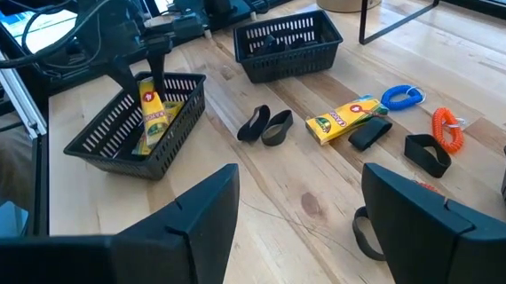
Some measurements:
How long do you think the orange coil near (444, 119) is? 2.0 in
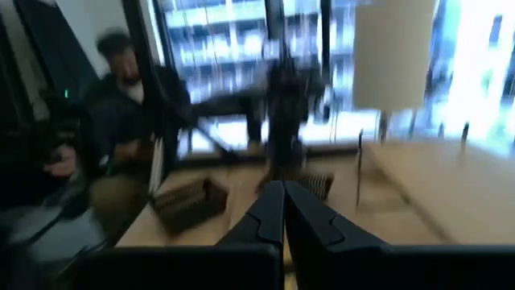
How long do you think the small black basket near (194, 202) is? 5.9 in
